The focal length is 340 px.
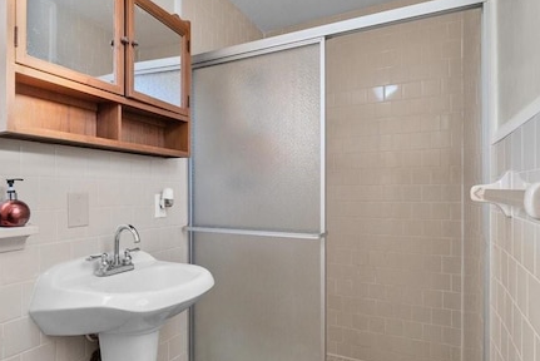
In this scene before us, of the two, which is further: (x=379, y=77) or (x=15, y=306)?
(x=379, y=77)

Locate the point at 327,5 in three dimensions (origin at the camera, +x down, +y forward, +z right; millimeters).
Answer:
(-1315, 2632, 432)

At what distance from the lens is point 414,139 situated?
2.38 m

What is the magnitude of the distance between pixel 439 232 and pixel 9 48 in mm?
2408

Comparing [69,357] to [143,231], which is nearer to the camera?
[69,357]

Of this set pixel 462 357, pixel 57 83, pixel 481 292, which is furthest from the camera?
pixel 462 357

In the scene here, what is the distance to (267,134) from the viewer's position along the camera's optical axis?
5.50 ft

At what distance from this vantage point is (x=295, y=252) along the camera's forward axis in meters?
1.59

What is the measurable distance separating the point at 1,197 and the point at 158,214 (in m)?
0.72

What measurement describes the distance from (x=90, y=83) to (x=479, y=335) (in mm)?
1935

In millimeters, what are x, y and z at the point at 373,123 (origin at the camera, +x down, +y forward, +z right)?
(-406, 2488, 745)

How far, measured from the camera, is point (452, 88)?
7.50 ft

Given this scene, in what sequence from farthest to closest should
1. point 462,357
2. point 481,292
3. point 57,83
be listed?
point 462,357, point 481,292, point 57,83

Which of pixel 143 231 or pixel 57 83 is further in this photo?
pixel 143 231

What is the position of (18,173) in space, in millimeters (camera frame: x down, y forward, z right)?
(-22, 1120, -845)

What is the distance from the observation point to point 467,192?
210 centimetres

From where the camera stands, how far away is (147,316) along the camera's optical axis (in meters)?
1.05

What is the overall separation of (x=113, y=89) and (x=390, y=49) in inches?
77.2

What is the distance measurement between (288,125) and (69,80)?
2.98ft

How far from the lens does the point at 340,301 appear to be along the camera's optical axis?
256 centimetres

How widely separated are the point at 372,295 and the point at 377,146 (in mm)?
1077

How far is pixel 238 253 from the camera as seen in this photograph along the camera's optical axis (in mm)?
1733

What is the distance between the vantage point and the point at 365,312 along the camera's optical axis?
8.16 feet
